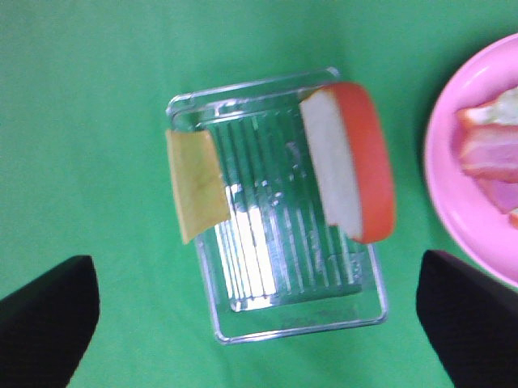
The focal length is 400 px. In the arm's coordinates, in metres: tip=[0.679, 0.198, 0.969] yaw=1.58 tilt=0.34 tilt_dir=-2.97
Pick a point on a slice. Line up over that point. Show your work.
Slice: pixel (350, 157)
Going straight down, the gripper lands at: (267, 204)
Offset right in the image: about 0.046 m
Offset up in the image: about 0.040 m
Image right, in the arm's axes = (cos(yaw), sin(yaw)) = (cos(1.58), sin(1.58)) = (-0.009, 1.000)
Image up, in the arm's axes = (-sin(yaw), cos(yaw)) = (-1.000, -0.009)
Move = offset right * image right + offset up * image up = 0.046 * (-0.009, 1.000) + 0.040 * (-1.000, -0.009) = (-0.040, 0.046) m
Target = tip + move = (0.679, 0.198) + (-0.040, 0.046) = (0.639, 0.244) m
Distance to move = sqrt((-0.040)^2 + 0.046^2) = 0.061 m
Lined up to begin with (within 0.02 m)? 0.061 >= 0.02, so no
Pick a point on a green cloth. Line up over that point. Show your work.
Green cloth: pixel (92, 70)
Going straight down, the gripper lands at: (267, 204)
Offset right in the image: about -0.159 m
Offset up in the image: about 0.116 m
Image right, in the arm's axes = (cos(yaw), sin(yaw)) = (cos(1.58), sin(1.58)) = (-0.009, 1.000)
Image up, in the arm's axes = (-sin(yaw), cos(yaw)) = (-1.000, -0.009)
Move = offset right * image right + offset up * image up = -0.159 * (-0.009, 1.000) + 0.116 * (-1.000, -0.009) = (-0.115, -0.160) m
Target = tip + move = (0.679, 0.198) + (-0.115, -0.160) = (0.564, 0.038) m
Distance to move = sqrt((-0.115)^2 + (-0.160)^2) = 0.197 m
Lined up to begin with (within 0.02 m)? 0.197 >= 0.02, so no
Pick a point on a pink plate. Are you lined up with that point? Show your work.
Pink plate: pixel (482, 230)
Going straight down, the gripper lands at: (267, 204)
Offset right in the image: about 0.178 m
Offset up in the image: about -0.018 m
Image right, in the arm's axes = (cos(yaw), sin(yaw)) = (cos(1.58), sin(1.58)) = (-0.009, 1.000)
Image up, in the arm's axes = (-sin(yaw), cos(yaw)) = (-1.000, -0.009)
Move = offset right * image right + offset up * image up = 0.178 * (-0.009, 1.000) + (-0.018) * (-1.000, -0.009) = (0.016, 0.178) m
Target = tip + move = (0.679, 0.198) + (0.016, 0.178) = (0.695, 0.376) m
Distance to move = sqrt(0.016^2 + 0.178^2) = 0.179 m
Lined up (within 0.02 m)? 0.179 >= 0.02, so no
